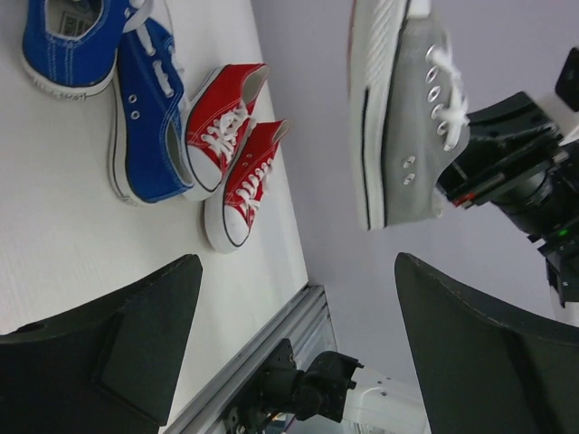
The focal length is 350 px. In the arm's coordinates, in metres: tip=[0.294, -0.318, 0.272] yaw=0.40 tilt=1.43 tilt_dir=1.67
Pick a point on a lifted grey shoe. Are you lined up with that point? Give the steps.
Lifted grey shoe: at (407, 118)
Going straight down, the gripper lands: left of the picture
Gap right in the picture: about 0.079 m
Gap up in the picture: about 0.113 m
Picture right, in the arm's axes = (cos(yaw), sin(yaw)) = (cos(0.40), sin(0.40)) = (0.921, 0.389)
Picture up, in the arm's axes = (-sin(yaw), cos(yaw)) = (-0.389, 0.921)
Move = gap right * picture right + gap up * picture up = 0.079 * (0.921, 0.389) + 0.113 * (-0.389, 0.921) = (0.029, 0.135) m
Target = tip + move = (0.294, -0.318) + (0.029, 0.135) = (0.323, -0.183) m
Length of the move = sqrt(0.029^2 + 0.135^2) = 0.138 m
Lined up (within 0.02 m)? 0.138 >= 0.02, so no
